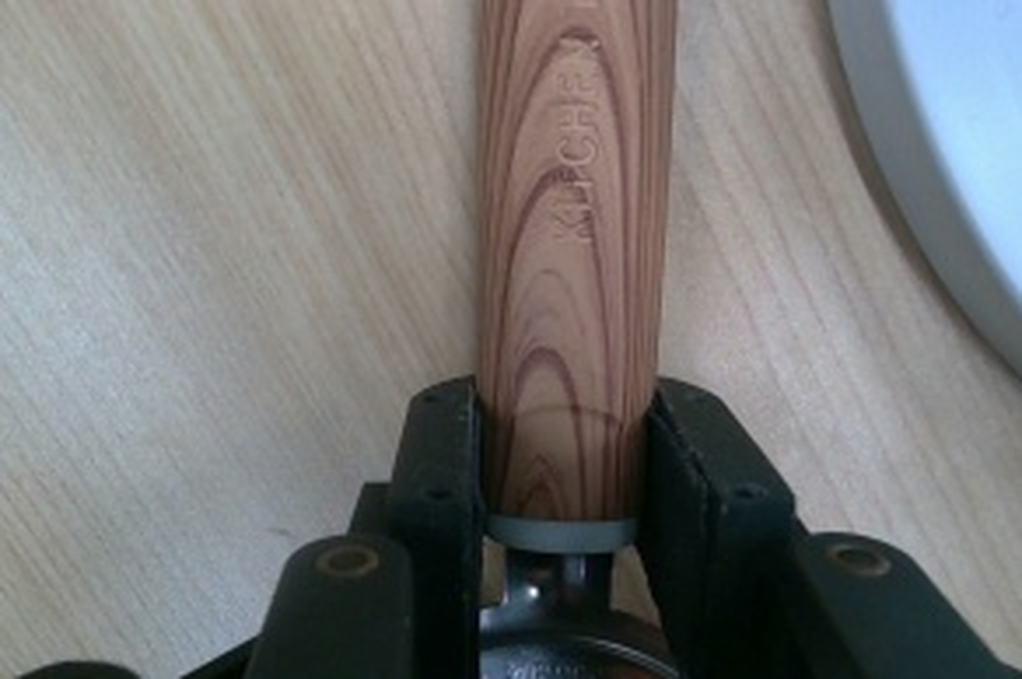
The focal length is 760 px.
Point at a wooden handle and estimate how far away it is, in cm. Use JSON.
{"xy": [575, 54], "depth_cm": 7.6}
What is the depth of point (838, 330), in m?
0.106
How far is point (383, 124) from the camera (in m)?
0.101
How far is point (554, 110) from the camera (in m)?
0.078
